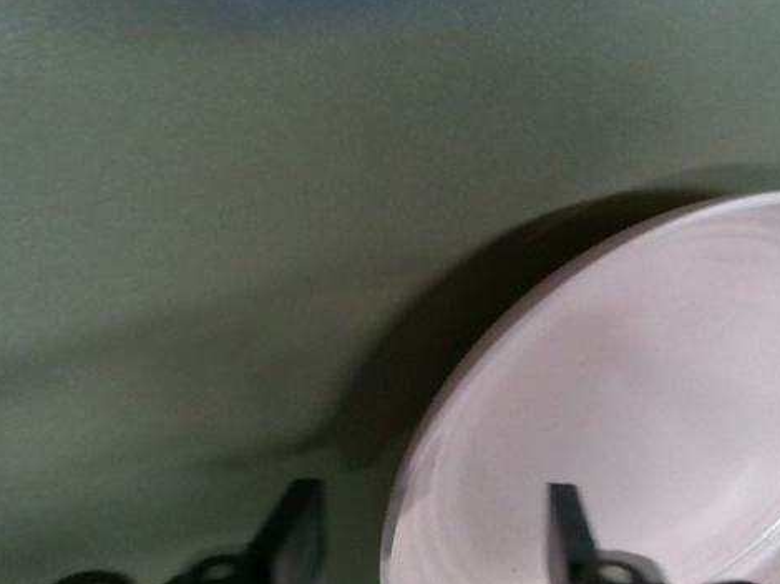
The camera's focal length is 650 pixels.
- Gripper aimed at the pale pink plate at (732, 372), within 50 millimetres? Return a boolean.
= False
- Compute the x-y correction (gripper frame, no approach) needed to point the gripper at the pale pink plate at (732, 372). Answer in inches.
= right 3.7, up 1.3
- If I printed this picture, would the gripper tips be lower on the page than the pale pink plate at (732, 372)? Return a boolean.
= True
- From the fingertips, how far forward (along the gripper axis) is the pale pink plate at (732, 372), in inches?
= 2.0
